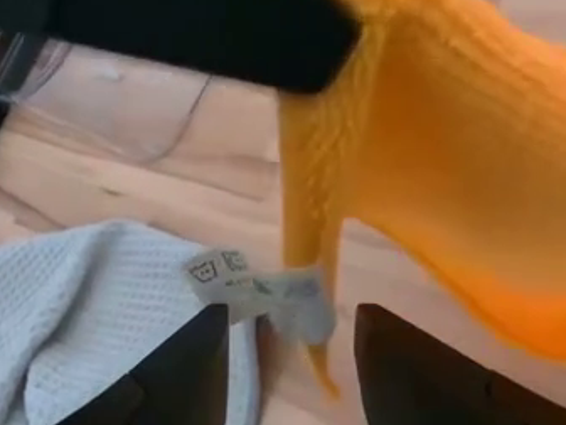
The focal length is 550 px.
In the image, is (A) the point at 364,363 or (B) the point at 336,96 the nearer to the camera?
(B) the point at 336,96

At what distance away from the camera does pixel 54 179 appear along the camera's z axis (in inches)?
17.13

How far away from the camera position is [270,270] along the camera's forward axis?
0.296 metres

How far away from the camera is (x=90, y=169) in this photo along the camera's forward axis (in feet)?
1.366

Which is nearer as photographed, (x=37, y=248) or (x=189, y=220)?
(x=189, y=220)

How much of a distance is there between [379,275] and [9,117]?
42.4 centimetres

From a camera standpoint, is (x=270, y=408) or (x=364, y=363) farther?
(x=270, y=408)

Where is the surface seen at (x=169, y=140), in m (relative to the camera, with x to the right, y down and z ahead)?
(-0.081, -0.050, 0.383)

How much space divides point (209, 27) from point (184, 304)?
0.250m

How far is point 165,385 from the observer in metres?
0.069

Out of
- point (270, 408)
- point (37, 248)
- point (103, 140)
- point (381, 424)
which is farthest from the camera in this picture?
point (103, 140)

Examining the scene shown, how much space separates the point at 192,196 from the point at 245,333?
0.112m

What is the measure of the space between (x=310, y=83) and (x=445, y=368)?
44 millimetres

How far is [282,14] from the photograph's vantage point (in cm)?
6.8

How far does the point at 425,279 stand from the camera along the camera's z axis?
0.253 meters

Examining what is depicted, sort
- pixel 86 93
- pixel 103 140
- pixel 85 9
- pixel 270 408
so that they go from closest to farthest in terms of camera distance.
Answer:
pixel 85 9 < pixel 270 408 < pixel 103 140 < pixel 86 93

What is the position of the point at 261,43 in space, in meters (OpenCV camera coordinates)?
(-0.003, -0.021, 0.069)

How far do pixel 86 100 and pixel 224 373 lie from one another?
16.44 inches

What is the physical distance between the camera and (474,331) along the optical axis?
233 mm

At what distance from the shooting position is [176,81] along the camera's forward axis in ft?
1.331

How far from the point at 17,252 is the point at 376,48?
1.249 ft

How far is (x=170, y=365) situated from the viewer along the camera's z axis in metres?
0.074

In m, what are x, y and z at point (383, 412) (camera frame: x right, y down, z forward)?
(0.017, 0.033, 0.091)
